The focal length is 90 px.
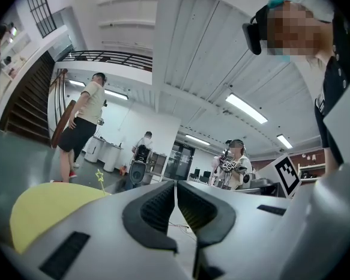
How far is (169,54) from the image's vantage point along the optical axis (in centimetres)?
126.3

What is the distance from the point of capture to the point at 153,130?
2930 mm

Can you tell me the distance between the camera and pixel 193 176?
457.9cm

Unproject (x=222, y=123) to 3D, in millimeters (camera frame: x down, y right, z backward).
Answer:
(-541, 1569, -2779)

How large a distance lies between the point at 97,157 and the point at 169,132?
2.411 meters

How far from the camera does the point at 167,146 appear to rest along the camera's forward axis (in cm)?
293.5

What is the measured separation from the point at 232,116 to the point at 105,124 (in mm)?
3980

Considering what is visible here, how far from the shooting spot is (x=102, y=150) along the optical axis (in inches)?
93.87

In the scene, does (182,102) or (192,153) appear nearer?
(182,102)

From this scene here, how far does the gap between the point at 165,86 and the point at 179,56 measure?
2.570 feet

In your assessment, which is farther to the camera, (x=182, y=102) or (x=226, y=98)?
(x=182, y=102)

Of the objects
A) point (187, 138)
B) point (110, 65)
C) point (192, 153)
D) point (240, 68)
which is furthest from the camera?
point (192, 153)

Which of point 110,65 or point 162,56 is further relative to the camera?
point 110,65

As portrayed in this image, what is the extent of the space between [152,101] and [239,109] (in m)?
2.630

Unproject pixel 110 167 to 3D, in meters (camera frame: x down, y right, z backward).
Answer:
(0.726, -1.677, -2.041)

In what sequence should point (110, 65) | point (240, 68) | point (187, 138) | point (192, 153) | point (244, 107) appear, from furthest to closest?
point (192, 153)
point (187, 138)
point (110, 65)
point (244, 107)
point (240, 68)

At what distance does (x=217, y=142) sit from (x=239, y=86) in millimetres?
3095

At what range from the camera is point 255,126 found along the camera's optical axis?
2.240m

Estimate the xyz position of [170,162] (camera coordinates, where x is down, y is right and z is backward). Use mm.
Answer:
(1260, -260, -4849)

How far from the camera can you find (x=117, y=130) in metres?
2.667

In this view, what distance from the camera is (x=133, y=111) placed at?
2917mm

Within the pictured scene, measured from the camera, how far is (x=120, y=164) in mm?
2462

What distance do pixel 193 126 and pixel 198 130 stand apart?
0.338 meters
